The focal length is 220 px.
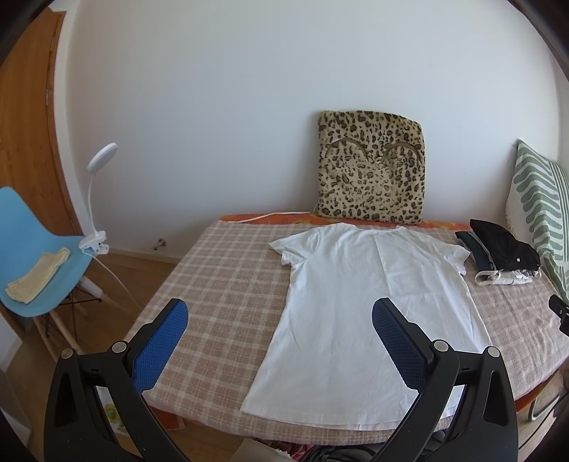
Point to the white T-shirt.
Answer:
[370,306]

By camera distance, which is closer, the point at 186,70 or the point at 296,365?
the point at 296,365

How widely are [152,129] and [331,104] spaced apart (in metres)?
0.759

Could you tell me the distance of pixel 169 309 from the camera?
90 mm

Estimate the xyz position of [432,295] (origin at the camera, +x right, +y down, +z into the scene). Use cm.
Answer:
(31.1, 12.2, 35.5)

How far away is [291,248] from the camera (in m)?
0.536

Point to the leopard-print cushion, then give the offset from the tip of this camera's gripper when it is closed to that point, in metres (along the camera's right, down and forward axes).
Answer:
(372, 167), offset (0.295, -0.255, 0.501)

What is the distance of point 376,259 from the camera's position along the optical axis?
0.481 metres

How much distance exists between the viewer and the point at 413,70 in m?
0.477

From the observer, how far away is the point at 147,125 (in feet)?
2.492

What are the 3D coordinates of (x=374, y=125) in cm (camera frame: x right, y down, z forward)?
(29.9, -35.0, 58.0)

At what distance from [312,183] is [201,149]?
1.502ft

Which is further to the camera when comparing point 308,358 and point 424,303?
point 424,303

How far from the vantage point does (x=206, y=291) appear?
0.441m

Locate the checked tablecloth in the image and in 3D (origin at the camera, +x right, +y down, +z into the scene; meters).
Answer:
(221, 284), at (-0.130, 0.107, 0.458)

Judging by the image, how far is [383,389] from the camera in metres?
0.227

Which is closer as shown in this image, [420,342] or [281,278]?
[420,342]

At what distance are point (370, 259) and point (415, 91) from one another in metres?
0.602

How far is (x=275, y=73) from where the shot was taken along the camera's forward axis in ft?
1.942

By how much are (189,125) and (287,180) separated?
0.459 meters
